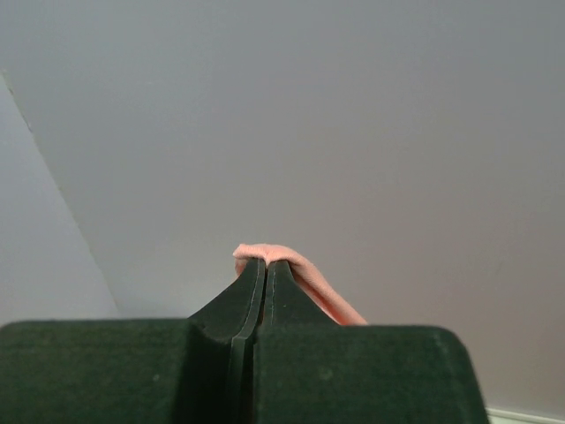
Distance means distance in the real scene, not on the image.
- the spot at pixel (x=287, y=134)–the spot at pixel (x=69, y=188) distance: 36.0 cm.
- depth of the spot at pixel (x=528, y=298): 49.1 cm.
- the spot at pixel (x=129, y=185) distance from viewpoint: 51.0 cm.
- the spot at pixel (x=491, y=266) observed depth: 47.4 cm.
